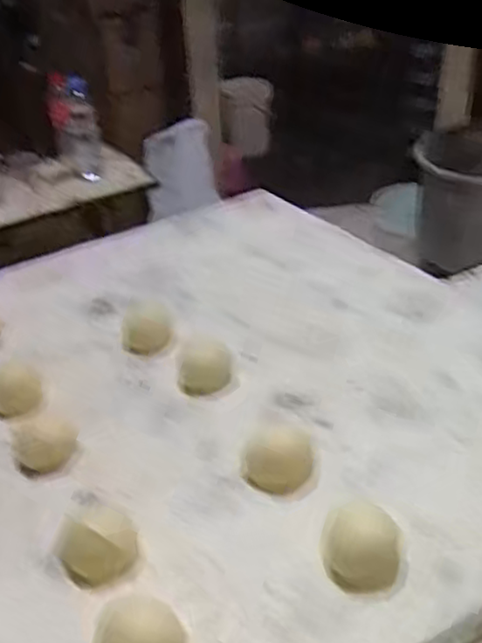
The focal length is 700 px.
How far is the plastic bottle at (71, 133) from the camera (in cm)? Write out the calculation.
Edges: (61, 74), (89, 181)
Real size: about 28.8 cm
Apparent size = sqrt((89 - 61)^2 + (181 - 74)^2) = 111 px
Distance from the camera = focal length * real size / apparent size = 700 * 28.8 / 111 = 181.6 cm
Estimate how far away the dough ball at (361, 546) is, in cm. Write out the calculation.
Edges: (361, 500), (361, 593)
Real size: about 5.6 cm
Apparent size = 593 - 500 = 93 px
Distance from the camera = focal length * real size / apparent size = 700 * 5.6 / 93 = 42.2 cm
